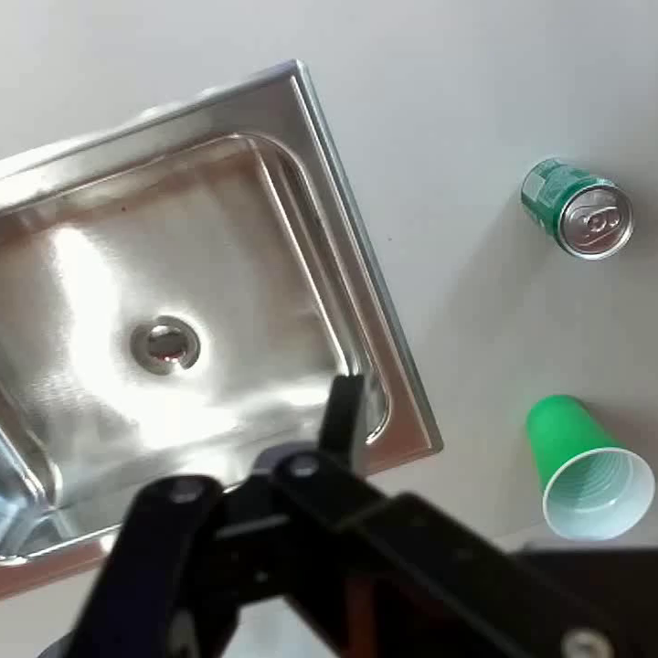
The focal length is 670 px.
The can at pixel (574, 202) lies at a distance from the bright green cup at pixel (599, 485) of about 260 mm.
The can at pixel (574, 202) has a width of 54 mm.
